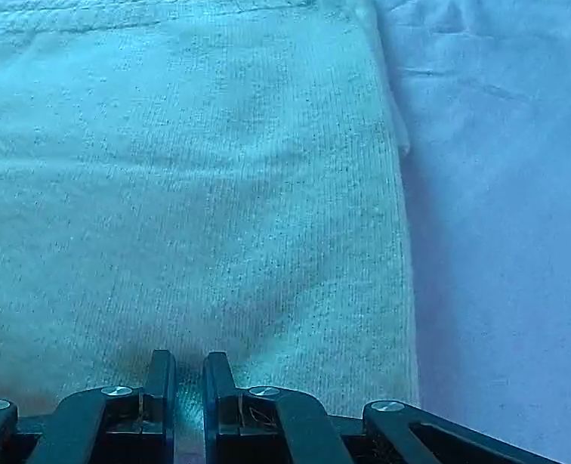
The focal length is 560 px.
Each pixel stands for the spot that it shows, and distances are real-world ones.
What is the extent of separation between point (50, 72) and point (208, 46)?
85 mm

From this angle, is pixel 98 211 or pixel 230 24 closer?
pixel 98 211

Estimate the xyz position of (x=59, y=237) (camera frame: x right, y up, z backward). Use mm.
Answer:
(-79, -2, -186)

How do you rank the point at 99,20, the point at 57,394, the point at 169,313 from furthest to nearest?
the point at 99,20 > the point at 169,313 > the point at 57,394

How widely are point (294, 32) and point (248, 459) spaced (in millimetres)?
244

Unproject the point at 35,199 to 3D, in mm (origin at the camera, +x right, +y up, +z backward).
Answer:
(-93, 12, -197)

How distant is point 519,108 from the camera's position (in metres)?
0.26

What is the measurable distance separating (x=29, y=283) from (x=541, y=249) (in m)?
0.18

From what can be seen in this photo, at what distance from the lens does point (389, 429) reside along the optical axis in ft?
0.27

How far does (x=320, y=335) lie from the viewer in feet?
0.51

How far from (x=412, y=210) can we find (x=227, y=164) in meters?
0.07

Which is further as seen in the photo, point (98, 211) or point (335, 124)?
point (335, 124)

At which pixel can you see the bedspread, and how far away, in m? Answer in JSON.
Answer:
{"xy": [569, 161], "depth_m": 0.232}

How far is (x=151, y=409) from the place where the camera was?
0.309 ft

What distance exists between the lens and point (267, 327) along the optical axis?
6.43 inches

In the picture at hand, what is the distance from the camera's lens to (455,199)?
8.33 inches

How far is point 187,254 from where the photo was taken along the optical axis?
18.4 centimetres

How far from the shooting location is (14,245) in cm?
18.2
